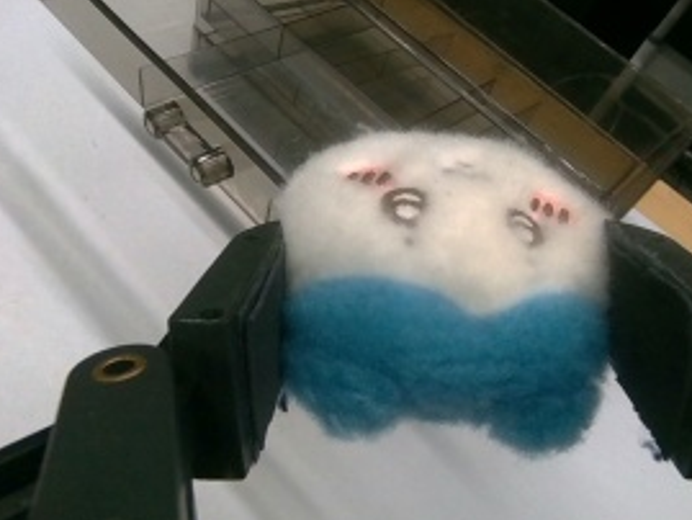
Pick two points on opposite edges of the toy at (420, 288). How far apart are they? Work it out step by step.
Physical size ≈ 4.9 cm
Edge pixels: (289, 285), (605, 294)
Apparent size = √((605 - 289)² + (294 - 285)²) = 316 px
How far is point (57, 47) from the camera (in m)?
0.302
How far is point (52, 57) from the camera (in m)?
0.296
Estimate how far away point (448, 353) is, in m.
0.071
